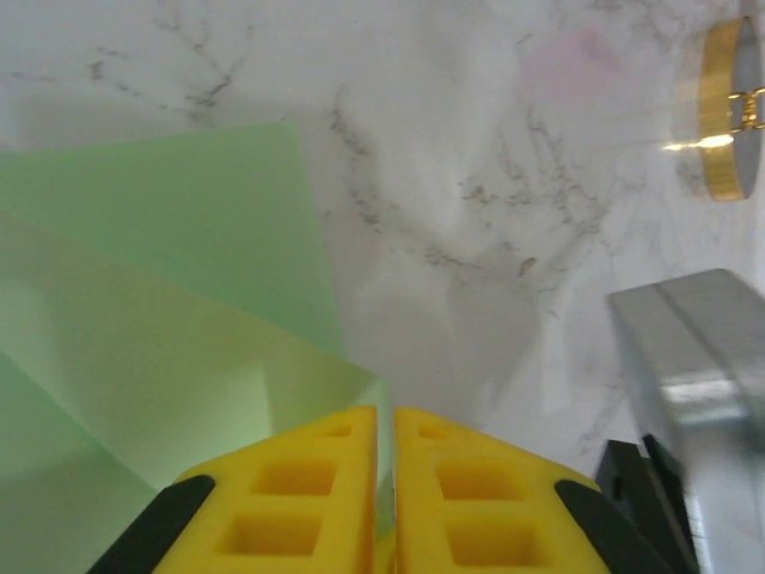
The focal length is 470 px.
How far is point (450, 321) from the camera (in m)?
0.160
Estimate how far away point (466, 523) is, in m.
0.056
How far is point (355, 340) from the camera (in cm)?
13.1
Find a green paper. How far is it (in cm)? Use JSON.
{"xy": [208, 212], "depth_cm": 9.9}
